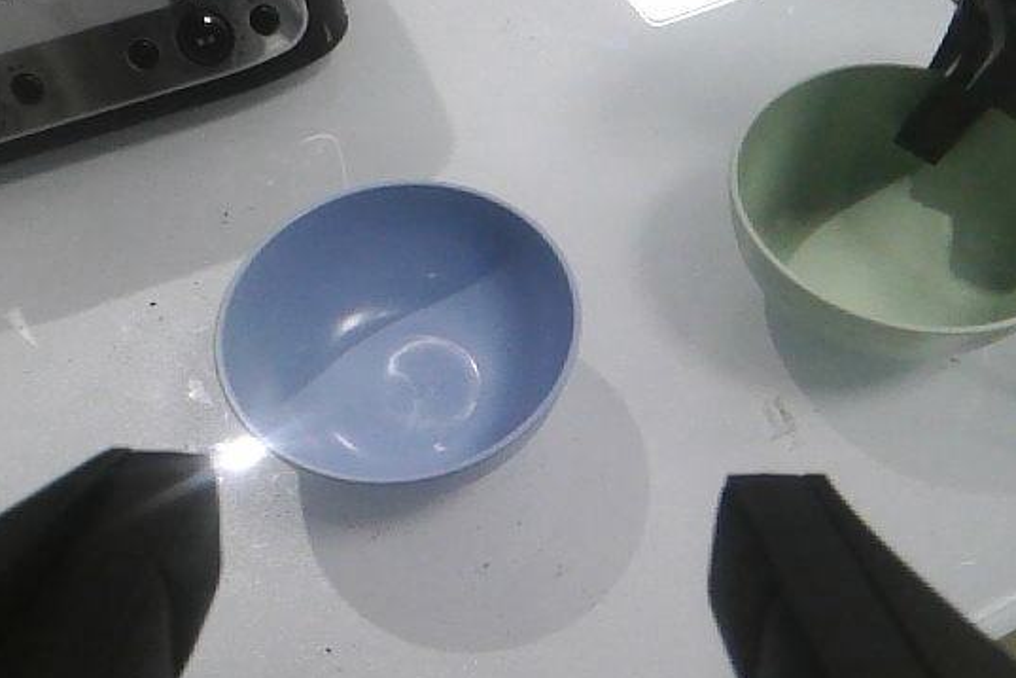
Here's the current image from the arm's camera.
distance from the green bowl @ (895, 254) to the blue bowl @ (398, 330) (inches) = 8.7
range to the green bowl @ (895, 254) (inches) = 16.1
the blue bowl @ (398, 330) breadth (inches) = 5.2
